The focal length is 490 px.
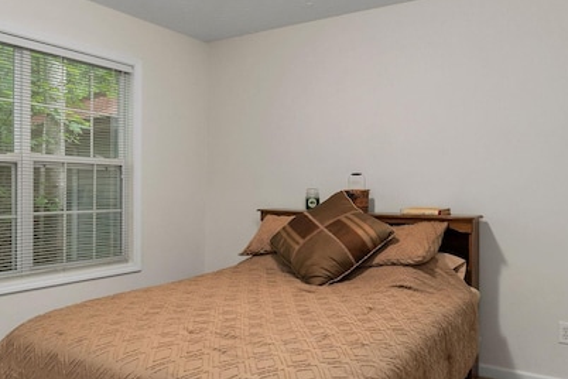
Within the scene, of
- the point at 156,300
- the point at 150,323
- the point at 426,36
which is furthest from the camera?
the point at 426,36

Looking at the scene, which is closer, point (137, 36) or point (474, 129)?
point (474, 129)

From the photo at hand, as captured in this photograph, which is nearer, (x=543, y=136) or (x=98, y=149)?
(x=543, y=136)

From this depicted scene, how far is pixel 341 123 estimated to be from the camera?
3.55m

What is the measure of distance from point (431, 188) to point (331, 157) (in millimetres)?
770

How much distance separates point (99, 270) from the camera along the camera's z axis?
3.43m

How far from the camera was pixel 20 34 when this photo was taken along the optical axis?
2.93 meters

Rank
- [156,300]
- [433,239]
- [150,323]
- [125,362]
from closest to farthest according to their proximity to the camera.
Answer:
[125,362] → [150,323] → [156,300] → [433,239]

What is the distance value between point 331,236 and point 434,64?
1.34 meters

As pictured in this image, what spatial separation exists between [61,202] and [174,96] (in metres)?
1.22

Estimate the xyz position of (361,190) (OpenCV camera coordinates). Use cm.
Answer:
(52, 0, 332)

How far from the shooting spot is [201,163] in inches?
167

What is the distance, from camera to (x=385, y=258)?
8.82 feet

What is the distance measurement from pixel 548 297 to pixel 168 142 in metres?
2.83

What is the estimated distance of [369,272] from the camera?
265cm

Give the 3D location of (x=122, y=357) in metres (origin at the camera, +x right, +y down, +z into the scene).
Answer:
(-0.50, 0.52, 1.55)

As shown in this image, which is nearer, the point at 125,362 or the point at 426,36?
the point at 125,362

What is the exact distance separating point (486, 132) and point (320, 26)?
1438 mm

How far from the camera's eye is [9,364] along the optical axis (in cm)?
176

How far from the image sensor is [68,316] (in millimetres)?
1946

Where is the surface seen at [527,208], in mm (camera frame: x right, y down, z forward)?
(1412, 110, 2870)

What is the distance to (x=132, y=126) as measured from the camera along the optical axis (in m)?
3.65

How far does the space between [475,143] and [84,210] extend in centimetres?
263
